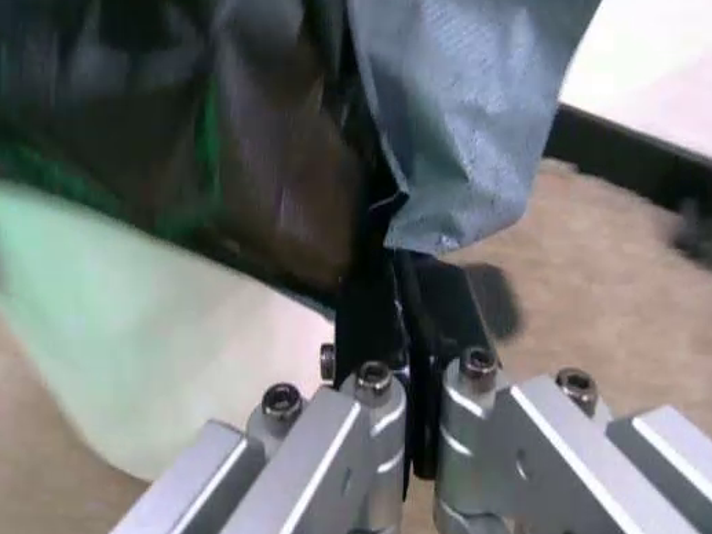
pixel <437, 384> depth value: 3.7 inches.
nearer to lens (pixel <603, 476> / pixel <468, 424>): Pixel <603, 476>.
pixel <364, 365> z distance from camera: 3.6 inches.
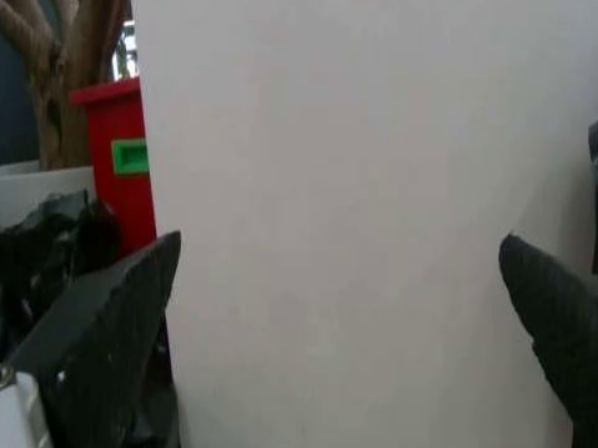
pixel <501, 29> depth value: 16.1 inches.
nearer to lens (pixel <336, 393> / pixel <527, 110>): Pixel <527, 110>.
pixel <462, 397> z distance from camera: 18.3 inches.
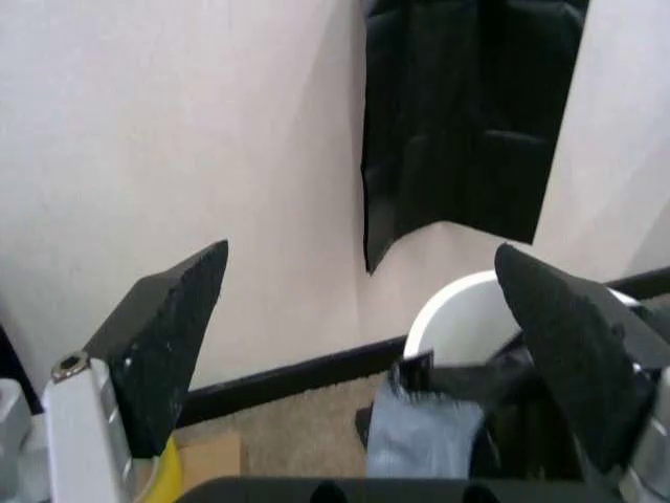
pixel <95, 279> depth value: 17.4 inches.
nearer to lens (pixel <61, 323> / pixel <158, 313>): Pixel <158, 313>.
pixel <392, 137> z distance from camera: 16.1 inches.
